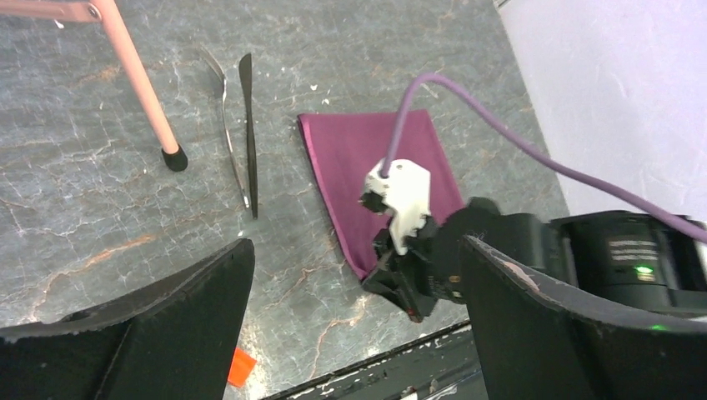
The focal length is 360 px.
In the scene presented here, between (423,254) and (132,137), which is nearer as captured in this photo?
(423,254)

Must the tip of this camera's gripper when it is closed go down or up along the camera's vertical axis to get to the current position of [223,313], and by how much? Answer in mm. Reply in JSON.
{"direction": "down", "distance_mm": 18}

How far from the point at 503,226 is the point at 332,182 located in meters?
0.268

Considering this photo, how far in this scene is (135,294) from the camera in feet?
0.298

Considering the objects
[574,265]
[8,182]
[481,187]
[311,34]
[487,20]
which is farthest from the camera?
[487,20]

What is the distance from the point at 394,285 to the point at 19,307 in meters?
0.310

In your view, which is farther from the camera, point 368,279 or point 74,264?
point 368,279

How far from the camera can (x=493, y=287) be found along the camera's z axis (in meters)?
0.111

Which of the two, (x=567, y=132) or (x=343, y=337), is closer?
(x=343, y=337)

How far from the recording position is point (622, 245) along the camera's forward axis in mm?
234

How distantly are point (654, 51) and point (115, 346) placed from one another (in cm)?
92.9

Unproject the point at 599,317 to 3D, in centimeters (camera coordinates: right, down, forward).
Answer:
(4.6, 2.2, 6.8)

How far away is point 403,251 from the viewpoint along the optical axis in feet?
1.046

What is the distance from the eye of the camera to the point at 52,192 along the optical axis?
0.966 feet

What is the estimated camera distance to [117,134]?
334 millimetres

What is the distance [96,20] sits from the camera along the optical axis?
0.753 ft

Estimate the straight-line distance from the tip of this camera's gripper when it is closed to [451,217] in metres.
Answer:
0.118

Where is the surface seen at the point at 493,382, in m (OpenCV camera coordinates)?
(0.042, 0.056, 0.111)

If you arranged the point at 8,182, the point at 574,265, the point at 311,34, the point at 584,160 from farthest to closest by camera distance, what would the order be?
the point at 584,160 → the point at 311,34 → the point at 8,182 → the point at 574,265

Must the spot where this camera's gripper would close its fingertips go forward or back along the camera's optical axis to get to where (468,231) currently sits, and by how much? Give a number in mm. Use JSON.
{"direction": "forward", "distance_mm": 86}

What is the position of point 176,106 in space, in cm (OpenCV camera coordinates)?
(-19.0, -9.9, 37.3)

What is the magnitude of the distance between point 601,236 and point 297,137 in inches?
13.07

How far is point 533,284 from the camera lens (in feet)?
0.309

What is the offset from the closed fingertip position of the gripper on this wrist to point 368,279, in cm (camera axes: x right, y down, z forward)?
(1.2, 7.1, 26.2)

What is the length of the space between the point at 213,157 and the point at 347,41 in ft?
0.965

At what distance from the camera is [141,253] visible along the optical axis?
31.8 centimetres

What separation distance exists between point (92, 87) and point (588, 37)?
90.5 cm
